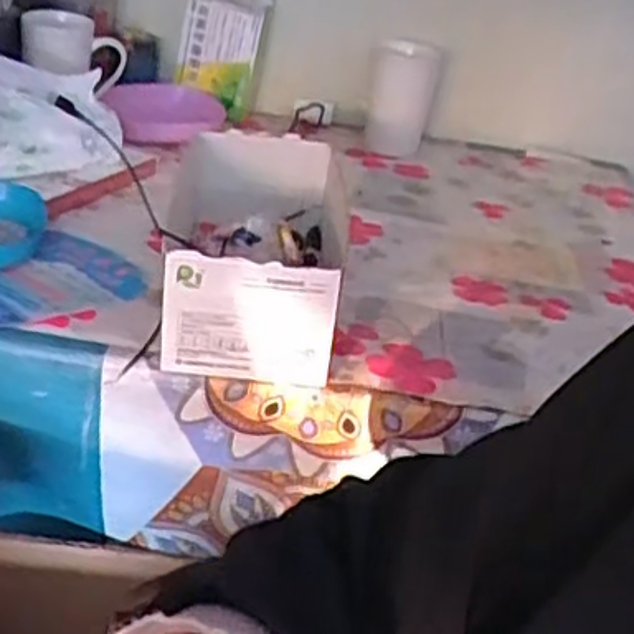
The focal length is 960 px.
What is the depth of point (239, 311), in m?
0.663
